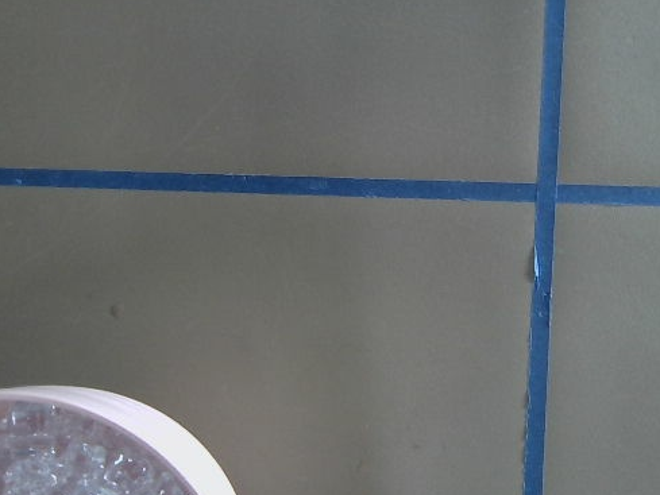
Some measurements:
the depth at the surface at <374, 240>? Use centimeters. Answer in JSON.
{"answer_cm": 34}
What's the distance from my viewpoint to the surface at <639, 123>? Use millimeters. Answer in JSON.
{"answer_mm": 318}
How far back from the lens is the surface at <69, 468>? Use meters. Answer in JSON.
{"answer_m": 0.32}
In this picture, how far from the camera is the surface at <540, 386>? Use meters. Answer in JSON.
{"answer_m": 0.33}
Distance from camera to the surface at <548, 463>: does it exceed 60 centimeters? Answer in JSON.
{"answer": false}
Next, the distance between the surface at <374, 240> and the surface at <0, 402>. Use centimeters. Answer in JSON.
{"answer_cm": 19}
